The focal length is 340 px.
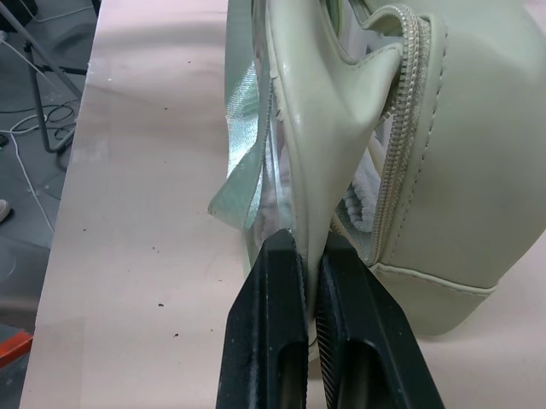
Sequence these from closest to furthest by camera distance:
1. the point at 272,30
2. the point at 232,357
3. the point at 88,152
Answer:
the point at 232,357
the point at 272,30
the point at 88,152

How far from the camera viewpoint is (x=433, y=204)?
0.095 m

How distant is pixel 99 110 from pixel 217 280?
0.207 meters

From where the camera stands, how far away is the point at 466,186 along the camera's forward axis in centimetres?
9.2

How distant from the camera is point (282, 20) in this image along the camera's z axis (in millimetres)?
80

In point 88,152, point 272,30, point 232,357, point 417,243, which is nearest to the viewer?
point 232,357

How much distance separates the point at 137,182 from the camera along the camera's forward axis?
25.3 centimetres

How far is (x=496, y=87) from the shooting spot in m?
0.080

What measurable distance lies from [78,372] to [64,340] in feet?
0.066

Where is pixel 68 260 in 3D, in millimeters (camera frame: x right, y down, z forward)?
(-124, 35, 206)

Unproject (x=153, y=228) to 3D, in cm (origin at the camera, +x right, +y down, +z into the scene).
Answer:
(-7.8, 1.7, 22.6)

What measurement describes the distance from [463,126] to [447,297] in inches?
2.81

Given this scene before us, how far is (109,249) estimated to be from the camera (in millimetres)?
213

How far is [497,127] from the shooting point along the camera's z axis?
84 millimetres

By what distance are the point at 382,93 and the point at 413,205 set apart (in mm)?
35

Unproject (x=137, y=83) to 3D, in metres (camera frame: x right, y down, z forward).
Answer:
(-0.132, -0.121, 0.337)

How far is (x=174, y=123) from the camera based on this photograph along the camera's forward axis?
0.985ft

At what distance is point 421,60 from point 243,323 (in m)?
0.069

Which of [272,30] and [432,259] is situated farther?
[432,259]

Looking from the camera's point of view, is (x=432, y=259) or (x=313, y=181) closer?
(x=313, y=181)

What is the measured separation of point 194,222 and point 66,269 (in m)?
0.082

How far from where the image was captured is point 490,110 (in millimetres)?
82

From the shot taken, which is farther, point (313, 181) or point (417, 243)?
point (417, 243)
